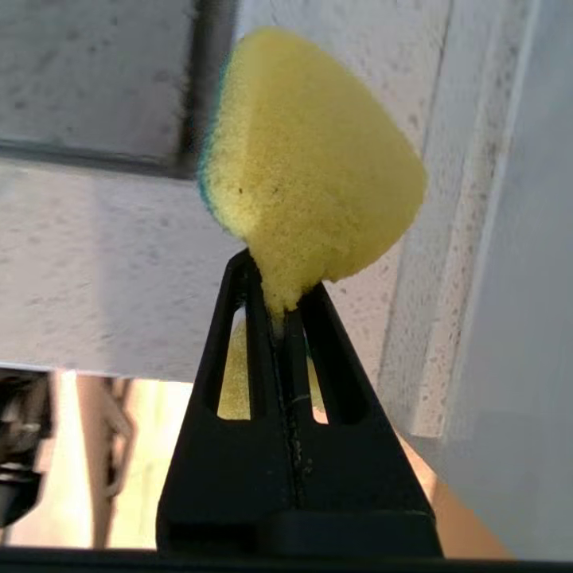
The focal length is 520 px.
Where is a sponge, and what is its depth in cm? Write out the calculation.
Position in the image: (309, 169)
Opposite edges: (209, 209), (381, 106)
Apparent size = √((381 − 209)² + (209 − 106)²) = 200 px
Real size ≈ 4.5 cm
Distance = focal length × real size ÷ apparent size = 520 × 4.5 ÷ 200 = 11.7 cm
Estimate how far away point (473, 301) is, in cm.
23.7
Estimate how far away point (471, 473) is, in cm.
22.7
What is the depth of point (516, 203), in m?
0.215
